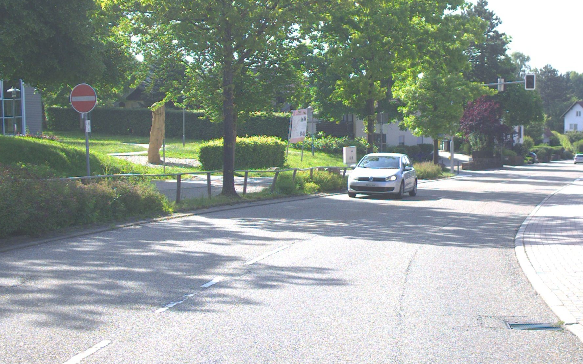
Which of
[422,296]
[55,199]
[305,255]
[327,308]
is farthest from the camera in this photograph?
[55,199]

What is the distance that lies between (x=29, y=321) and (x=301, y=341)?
8.50ft

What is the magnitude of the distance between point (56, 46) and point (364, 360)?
36254mm

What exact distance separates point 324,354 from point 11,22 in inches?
1287

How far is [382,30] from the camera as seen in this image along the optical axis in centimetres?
4529

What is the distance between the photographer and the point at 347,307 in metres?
11.2

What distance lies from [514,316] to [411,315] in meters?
1.03

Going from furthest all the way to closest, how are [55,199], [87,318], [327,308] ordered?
[55,199]
[327,308]
[87,318]

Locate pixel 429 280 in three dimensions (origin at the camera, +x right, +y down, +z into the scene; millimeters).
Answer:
(1668, 1179, 13643)

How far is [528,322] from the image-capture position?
10.6 m

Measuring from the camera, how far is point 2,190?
16.8 metres

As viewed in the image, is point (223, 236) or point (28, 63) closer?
point (223, 236)

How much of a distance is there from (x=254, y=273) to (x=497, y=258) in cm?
440

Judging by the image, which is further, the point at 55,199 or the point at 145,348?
the point at 55,199

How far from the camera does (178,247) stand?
675 inches

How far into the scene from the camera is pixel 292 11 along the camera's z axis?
28.0 meters

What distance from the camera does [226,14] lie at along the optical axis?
2841cm

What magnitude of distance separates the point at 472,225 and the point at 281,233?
5346 millimetres

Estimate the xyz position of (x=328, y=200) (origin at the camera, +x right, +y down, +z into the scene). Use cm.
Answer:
(106, 55, 3257)

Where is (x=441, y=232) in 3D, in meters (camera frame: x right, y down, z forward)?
(2.87, 0.96, 21.62)

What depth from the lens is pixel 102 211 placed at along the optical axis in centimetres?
2084

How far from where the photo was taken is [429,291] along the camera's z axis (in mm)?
12640

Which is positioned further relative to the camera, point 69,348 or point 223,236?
point 223,236
